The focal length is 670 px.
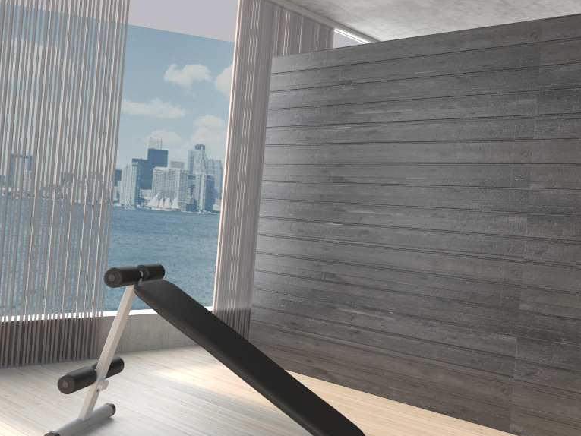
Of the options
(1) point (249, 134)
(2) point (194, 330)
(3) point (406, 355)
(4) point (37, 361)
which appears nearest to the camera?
(2) point (194, 330)

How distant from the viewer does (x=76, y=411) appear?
328cm

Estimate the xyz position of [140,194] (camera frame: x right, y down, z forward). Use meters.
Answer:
(-7.28, -1.12, 33.13)

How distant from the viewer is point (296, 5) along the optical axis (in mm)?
5530

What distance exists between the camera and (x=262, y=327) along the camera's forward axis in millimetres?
4689

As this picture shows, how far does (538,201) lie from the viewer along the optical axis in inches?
133

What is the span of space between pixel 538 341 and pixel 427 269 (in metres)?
0.74

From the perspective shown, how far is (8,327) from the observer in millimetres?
4018

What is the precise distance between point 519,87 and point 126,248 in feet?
102

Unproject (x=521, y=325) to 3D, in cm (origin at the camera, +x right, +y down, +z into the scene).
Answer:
(118, 55, 339)

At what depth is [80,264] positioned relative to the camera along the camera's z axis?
434cm

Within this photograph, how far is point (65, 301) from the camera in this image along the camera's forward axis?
426 cm

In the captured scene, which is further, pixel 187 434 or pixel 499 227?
pixel 499 227

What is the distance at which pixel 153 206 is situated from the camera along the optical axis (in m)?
33.3

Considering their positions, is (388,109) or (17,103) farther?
(17,103)

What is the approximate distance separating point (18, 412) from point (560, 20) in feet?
10.7

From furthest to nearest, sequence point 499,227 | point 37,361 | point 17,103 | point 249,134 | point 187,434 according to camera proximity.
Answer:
point 17,103, point 249,134, point 37,361, point 499,227, point 187,434

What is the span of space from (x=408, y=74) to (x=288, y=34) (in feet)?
6.14

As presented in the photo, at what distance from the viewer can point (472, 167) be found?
3.64 metres

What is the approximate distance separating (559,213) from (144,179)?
31096 mm

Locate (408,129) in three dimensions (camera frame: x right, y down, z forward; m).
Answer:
(0.70, -0.52, 3.95)

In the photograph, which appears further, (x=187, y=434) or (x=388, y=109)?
(x=388, y=109)

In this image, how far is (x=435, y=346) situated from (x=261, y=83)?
8.62ft
